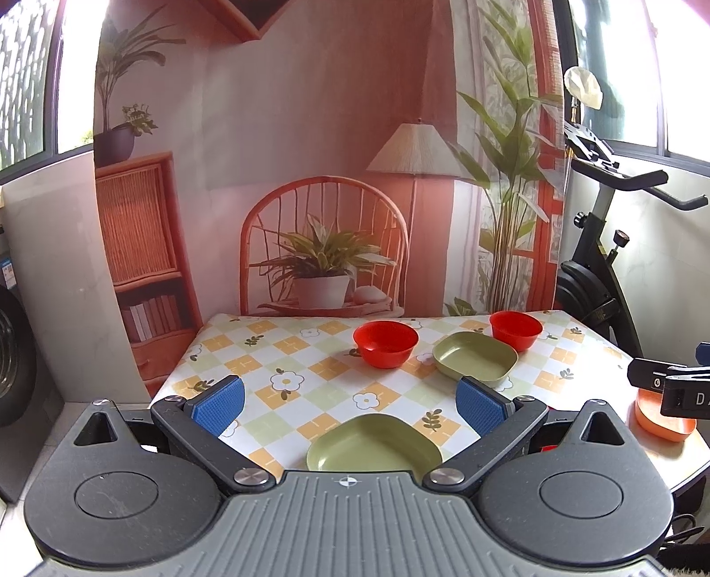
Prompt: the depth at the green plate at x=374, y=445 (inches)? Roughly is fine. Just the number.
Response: 17

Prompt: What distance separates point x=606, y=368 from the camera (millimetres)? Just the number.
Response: 537

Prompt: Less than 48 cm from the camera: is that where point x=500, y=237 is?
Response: No

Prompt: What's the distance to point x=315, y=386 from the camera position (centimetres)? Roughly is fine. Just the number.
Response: 55

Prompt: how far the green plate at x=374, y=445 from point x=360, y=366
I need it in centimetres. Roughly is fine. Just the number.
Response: 19

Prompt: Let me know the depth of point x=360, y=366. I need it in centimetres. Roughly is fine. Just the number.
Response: 60

